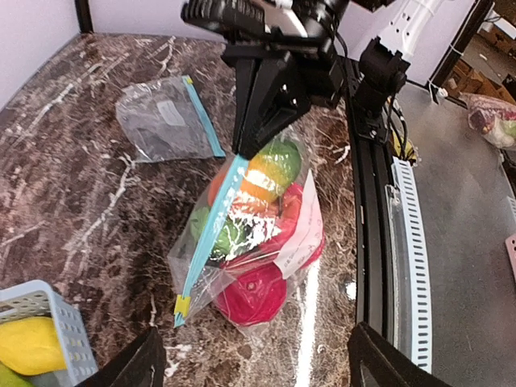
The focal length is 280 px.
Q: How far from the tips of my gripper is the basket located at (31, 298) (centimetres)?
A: 23.9 cm
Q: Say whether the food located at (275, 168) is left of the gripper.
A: no
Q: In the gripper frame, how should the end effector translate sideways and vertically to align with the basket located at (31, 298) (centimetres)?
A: 21.3 cm left, 8.2 cm down
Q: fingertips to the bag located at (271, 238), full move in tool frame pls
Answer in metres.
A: 0.013 m right, 0.033 m down, 0.122 m forward
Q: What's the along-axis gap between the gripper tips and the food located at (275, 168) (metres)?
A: 0.161 m
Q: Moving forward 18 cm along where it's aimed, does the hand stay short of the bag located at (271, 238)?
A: no
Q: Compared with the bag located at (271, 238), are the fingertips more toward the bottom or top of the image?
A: bottom
